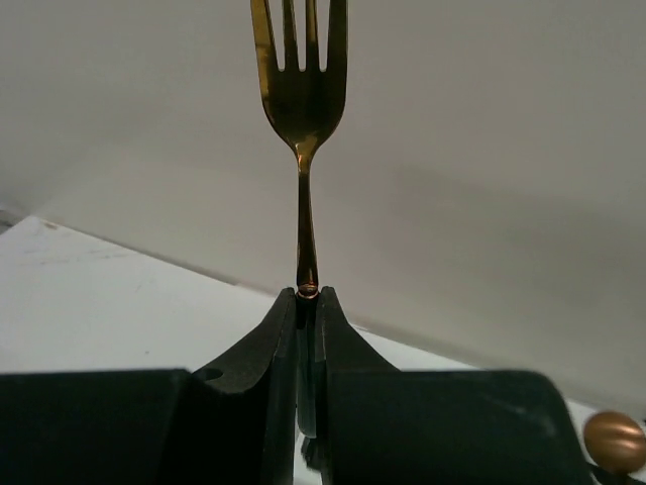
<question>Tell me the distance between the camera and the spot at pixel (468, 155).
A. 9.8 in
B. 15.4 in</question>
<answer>B</answer>
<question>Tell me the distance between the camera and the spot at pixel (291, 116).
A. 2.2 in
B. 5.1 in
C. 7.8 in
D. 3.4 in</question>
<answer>B</answer>
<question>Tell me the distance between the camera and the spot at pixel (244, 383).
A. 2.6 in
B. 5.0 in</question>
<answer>A</answer>
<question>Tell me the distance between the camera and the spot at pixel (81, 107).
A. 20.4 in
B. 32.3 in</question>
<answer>A</answer>
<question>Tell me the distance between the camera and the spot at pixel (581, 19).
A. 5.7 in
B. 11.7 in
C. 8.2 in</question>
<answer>B</answer>
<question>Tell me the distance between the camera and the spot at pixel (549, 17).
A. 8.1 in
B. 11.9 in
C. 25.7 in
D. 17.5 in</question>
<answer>B</answer>
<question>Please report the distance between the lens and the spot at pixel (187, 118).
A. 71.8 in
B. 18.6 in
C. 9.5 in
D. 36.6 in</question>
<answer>B</answer>
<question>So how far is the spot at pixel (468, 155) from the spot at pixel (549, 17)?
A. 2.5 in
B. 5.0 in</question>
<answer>B</answer>
